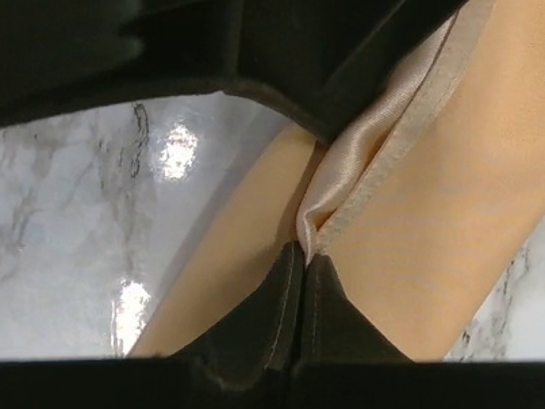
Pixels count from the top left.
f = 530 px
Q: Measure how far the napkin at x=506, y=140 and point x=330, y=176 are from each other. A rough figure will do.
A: 50 mm
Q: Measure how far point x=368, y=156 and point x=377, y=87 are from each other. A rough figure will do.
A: 19 mm
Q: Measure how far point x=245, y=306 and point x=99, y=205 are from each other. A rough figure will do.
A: 75 mm
